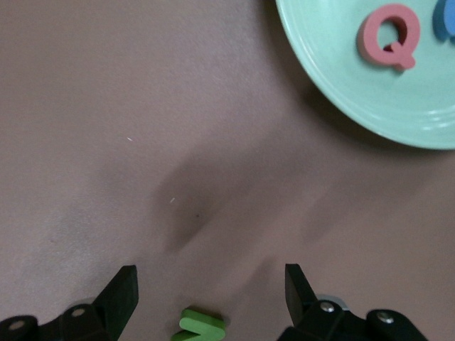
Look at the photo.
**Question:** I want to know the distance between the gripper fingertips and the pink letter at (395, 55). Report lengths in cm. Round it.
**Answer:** 17 cm

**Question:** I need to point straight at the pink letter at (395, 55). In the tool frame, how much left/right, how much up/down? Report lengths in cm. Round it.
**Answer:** right: 11 cm; up: 13 cm

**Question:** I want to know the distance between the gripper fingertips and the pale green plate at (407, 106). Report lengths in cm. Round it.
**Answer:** 16 cm

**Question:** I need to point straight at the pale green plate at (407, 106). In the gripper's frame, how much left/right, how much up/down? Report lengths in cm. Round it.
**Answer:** right: 12 cm; up: 10 cm

